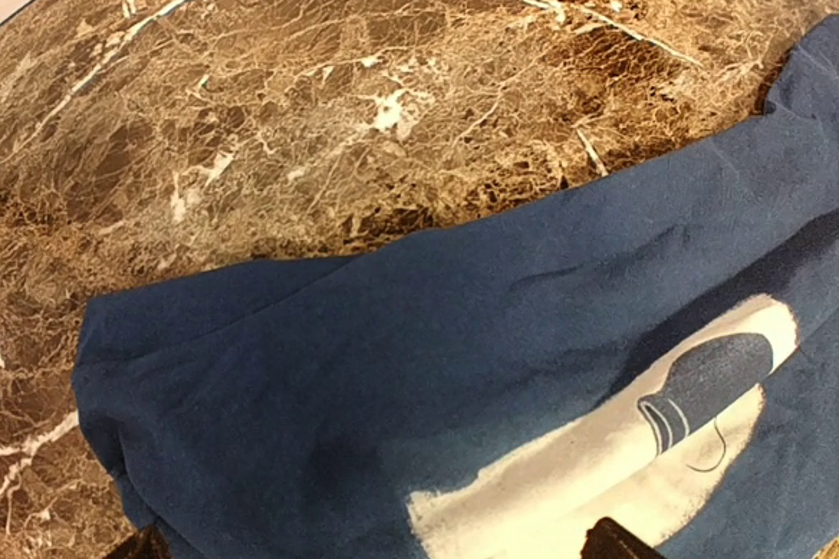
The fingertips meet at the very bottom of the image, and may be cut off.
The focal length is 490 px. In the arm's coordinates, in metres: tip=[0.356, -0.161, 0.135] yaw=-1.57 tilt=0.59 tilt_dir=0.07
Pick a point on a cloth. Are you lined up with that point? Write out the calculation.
Cloth: at (377, 444)
Where the gripper would land: (387, 491)
Offset right in the image ≈ -0.004 m
Offset up in the image ≈ 0.015 m
Image right, in the arm's axes = (cos(yaw), sin(yaw)) = (cos(-1.57), sin(-1.57)) = (0.001, -1.000)
Image up, in the arm's axes = (-sin(yaw), cos(yaw)) = (1.000, 0.001)
Move = offset right × image right + offset up × image up = -0.004 × (0.001, -1.000) + 0.015 × (1.000, 0.001) = (0.015, 0.004) m
New position = tip + move = (0.356, -0.161) + (0.015, 0.004) = (0.371, -0.157) m
Length of the move = √(0.015² + 0.004²) = 0.016 m
Lined up (within 0.02 m)? 0.016 < 0.02, so yes
